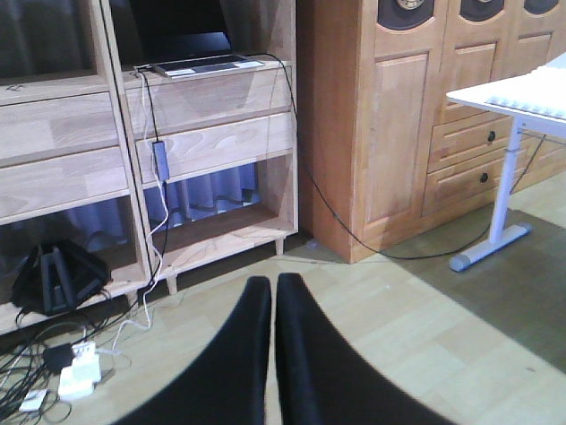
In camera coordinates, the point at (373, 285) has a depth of 1.62 m.
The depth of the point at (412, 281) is 1.64 m.
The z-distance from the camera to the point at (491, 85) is 1.51 m.
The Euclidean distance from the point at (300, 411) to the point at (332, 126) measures 1.56 m.
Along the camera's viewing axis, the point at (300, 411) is 0.06 m out.
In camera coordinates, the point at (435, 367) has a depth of 1.30 m.
